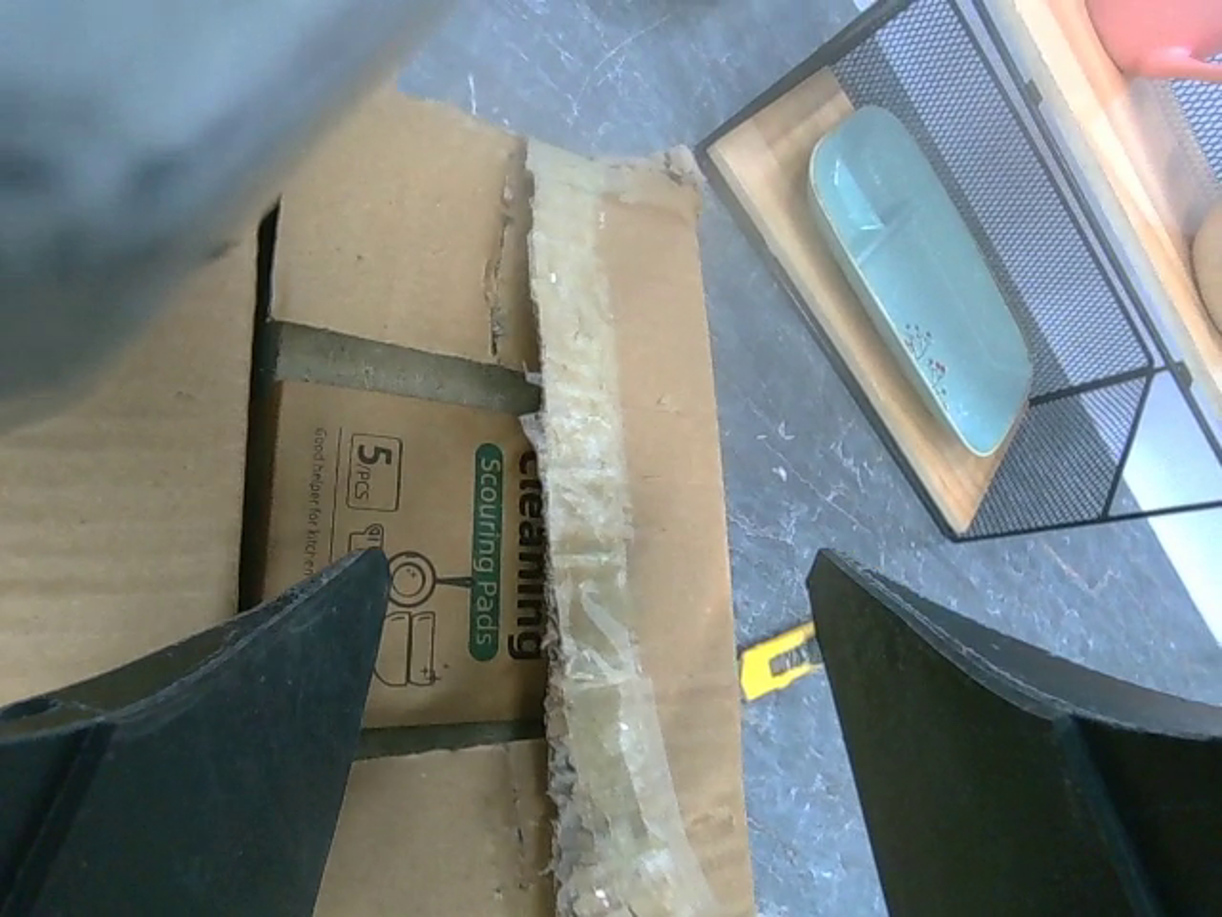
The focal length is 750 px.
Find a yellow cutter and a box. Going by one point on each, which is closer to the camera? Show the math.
Yellow cutter: pixel (774, 663), depth: about 36.6 cm
Box: pixel (401, 310), depth: about 16.7 cm
Compare the depths: 16.7 < 36.6
Closer: box
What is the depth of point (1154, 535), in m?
0.671
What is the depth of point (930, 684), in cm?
9.5
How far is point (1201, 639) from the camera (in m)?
0.684
